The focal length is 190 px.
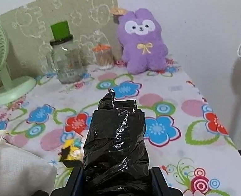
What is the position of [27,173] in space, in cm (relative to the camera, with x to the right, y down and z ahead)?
(-6.3, 4.9, 11.1)

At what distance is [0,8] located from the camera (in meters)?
0.554

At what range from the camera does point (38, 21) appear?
60.1 centimetres

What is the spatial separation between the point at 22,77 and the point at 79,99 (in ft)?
1.101

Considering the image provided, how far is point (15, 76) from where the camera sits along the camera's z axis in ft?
2.283

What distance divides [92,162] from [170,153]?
209mm

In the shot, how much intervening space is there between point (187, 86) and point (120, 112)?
384mm

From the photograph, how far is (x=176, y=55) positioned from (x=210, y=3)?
0.801 feet

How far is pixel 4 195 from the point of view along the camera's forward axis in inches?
3.47

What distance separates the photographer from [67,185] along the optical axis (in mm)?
89

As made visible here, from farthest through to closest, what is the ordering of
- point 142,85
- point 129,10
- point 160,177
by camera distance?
point 129,10 → point 142,85 → point 160,177

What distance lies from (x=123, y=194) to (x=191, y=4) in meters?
0.676

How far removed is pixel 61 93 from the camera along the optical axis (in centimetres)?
52.0

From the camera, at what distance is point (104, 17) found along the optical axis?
0.610m

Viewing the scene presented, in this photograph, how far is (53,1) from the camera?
0.570 metres

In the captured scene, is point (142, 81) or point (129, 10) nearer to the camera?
point (142, 81)

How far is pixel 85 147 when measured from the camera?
11.3cm

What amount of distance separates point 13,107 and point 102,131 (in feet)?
1.666

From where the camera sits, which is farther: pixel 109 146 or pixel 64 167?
pixel 64 167

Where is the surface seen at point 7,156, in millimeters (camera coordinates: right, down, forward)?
(-72, 35, 102)

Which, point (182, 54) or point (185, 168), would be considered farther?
point (182, 54)

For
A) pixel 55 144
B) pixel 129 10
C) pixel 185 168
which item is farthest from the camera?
pixel 129 10

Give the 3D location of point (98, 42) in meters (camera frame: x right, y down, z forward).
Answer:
(-0.074, -0.197, 0.653)
